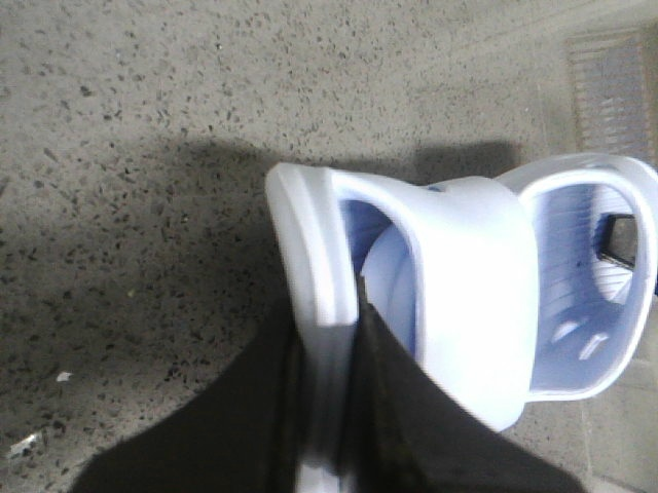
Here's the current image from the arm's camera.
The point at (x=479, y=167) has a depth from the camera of 31.5 centimeters.
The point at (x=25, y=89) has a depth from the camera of 13.6 centimeters.
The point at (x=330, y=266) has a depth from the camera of 11.1 centimeters.
